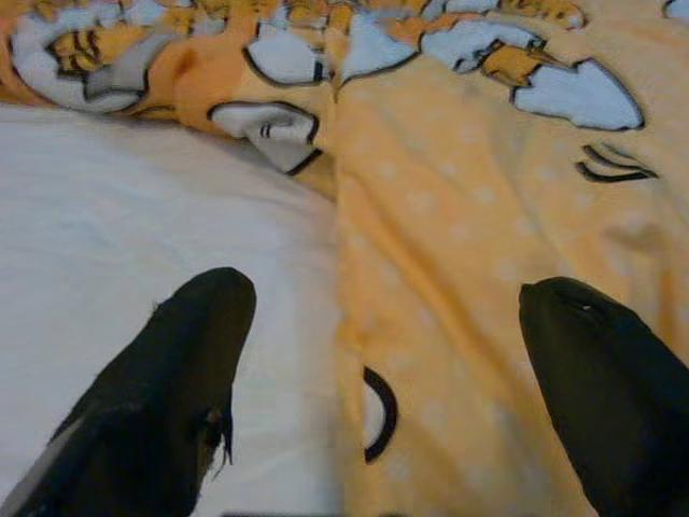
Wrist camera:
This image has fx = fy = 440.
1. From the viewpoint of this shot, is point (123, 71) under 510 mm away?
yes
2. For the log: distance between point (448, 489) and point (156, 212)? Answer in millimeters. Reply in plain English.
271 mm or so.
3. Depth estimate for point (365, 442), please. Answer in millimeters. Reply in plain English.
About 189 mm from the camera.
